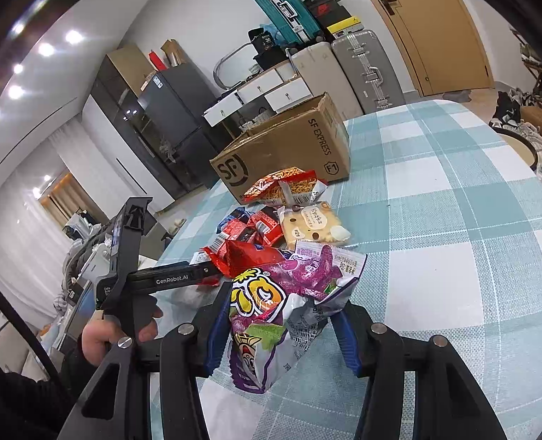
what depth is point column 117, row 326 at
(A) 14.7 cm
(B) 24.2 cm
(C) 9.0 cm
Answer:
A
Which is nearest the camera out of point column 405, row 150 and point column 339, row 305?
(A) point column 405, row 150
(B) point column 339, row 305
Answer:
B
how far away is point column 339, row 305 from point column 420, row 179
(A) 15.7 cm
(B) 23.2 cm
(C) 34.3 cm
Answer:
B
